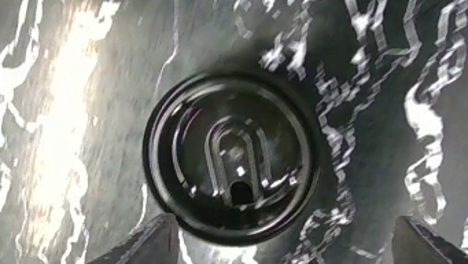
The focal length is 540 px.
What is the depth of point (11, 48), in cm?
33.5
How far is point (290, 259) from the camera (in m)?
0.358
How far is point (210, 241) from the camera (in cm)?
27.4
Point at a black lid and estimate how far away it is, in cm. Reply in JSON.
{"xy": [228, 149], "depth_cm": 28.1}
